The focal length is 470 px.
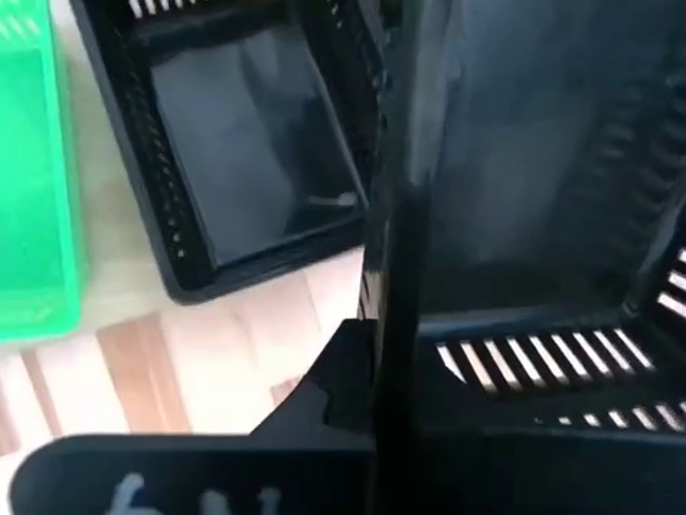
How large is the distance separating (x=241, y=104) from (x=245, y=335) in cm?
14.6

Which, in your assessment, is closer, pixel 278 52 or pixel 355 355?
pixel 355 355

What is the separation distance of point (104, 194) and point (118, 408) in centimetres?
13.8

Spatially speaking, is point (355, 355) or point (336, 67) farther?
point (336, 67)

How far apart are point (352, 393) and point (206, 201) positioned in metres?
0.212

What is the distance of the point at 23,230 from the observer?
24.0cm

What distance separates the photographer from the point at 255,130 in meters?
0.270

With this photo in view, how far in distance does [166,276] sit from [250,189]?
10.3 centimetres

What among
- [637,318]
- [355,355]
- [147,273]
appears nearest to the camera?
[355,355]

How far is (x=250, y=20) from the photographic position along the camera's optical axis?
0.874ft

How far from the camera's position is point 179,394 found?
297mm

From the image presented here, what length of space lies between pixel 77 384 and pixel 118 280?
84 mm

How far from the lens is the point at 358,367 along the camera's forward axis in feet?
0.261

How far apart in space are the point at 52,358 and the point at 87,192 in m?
0.112

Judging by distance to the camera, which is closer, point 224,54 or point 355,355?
point 355,355

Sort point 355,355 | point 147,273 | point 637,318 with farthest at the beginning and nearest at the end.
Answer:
point 147,273 → point 637,318 → point 355,355

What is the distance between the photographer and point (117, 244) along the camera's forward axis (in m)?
0.252

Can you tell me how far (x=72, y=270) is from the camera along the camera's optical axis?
190mm

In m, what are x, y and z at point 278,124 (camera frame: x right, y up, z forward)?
(-0.038, 0.078, 0.273)

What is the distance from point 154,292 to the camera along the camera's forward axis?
0.262 metres

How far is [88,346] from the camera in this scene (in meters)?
0.282

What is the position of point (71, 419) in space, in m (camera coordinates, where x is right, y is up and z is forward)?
(-0.172, -0.102, 0.281)

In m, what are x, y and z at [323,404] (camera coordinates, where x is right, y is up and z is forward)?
(-0.003, -0.021, 0.066)
